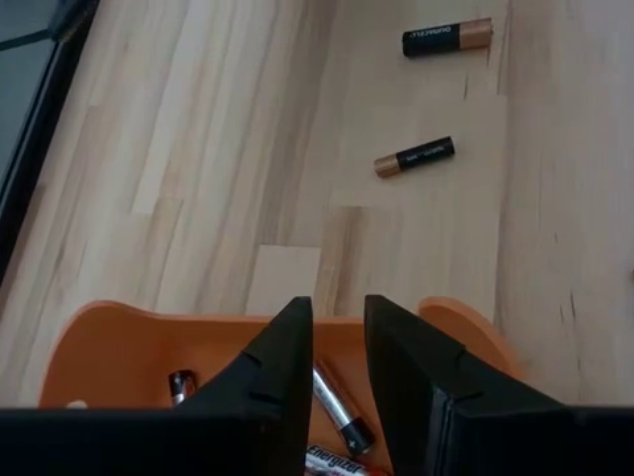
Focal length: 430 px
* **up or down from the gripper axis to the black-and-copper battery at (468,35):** up
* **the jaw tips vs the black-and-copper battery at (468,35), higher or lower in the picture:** lower
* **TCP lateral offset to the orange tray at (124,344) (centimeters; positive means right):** -9.8
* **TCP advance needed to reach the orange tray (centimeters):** 9.2
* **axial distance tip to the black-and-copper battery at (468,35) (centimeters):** 16.5
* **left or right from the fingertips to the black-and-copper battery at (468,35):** right
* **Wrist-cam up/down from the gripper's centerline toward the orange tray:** down
